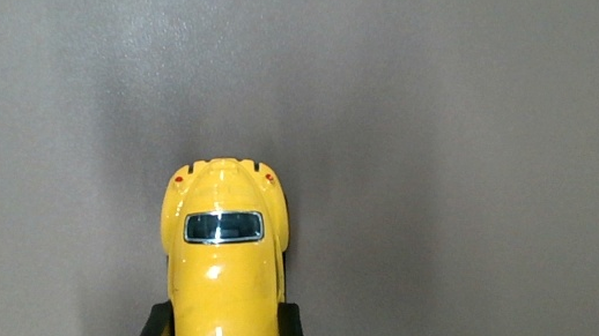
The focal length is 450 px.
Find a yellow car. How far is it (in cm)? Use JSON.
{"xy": [223, 211], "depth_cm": 15.0}
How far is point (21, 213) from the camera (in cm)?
17.3
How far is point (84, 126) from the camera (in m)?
0.171
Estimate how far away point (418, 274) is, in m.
0.186
